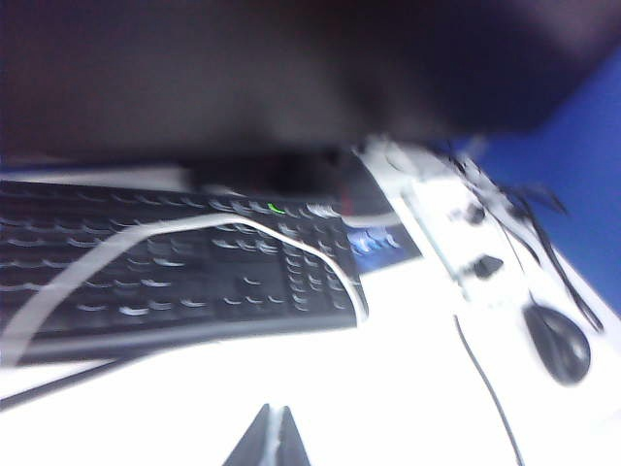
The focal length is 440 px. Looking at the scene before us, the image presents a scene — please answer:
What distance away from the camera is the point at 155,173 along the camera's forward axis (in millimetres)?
467

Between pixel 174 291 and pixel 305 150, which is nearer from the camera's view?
pixel 174 291

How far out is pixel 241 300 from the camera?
0.371m

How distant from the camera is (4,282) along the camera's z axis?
0.312 meters

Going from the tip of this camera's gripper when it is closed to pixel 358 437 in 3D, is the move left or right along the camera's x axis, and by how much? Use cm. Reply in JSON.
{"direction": "right", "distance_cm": 4.2}

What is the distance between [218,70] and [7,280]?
0.697 ft

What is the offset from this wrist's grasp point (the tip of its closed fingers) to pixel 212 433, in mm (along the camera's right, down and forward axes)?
(-69, 109, 232)

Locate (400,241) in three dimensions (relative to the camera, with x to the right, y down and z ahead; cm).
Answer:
(10.1, 0.9, 54.3)

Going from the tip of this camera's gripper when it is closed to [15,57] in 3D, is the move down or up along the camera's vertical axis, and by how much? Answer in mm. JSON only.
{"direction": "up", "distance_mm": 122}

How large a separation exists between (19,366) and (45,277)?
2.50 inches

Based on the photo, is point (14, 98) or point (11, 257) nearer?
point (14, 98)

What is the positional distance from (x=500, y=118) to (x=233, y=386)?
0.407m

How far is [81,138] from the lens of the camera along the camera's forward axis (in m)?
0.266

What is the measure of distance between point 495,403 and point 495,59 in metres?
0.333

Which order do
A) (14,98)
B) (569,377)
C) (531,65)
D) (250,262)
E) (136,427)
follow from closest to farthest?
1. (14,98)
2. (136,427)
3. (250,262)
4. (531,65)
5. (569,377)

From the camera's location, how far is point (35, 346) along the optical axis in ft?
0.983

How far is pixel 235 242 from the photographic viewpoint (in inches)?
15.81

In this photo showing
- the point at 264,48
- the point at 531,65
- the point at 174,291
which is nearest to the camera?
the point at 264,48

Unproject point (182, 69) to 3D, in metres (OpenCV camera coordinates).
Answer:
(-0.079, -0.096, 0.258)

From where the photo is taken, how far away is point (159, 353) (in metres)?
0.349

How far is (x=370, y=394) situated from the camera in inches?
15.68

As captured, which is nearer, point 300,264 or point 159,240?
point 159,240

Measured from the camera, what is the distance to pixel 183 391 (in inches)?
13.30

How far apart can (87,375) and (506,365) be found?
412 millimetres

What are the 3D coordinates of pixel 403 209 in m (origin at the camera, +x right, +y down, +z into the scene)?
(0.115, -0.034, 0.597)

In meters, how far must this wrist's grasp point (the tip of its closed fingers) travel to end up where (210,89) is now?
0.233

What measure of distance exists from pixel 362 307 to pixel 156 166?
26.4cm
